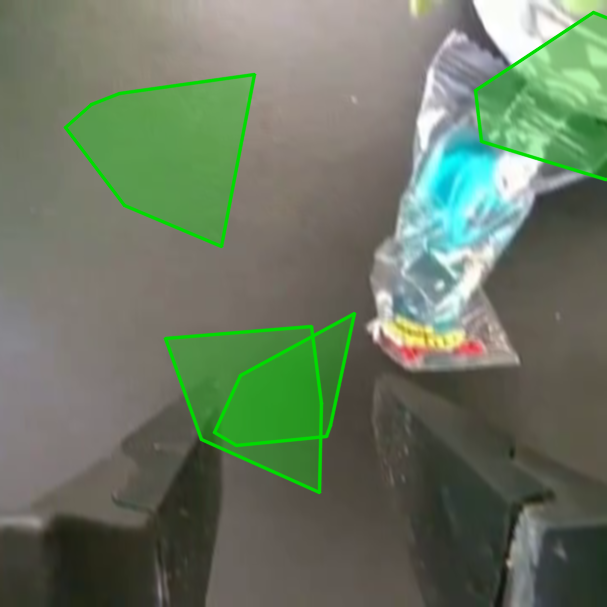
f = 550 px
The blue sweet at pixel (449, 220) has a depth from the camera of 10.6 cm.
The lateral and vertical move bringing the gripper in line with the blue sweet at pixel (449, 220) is 2.7 cm right and 3.4 cm up.
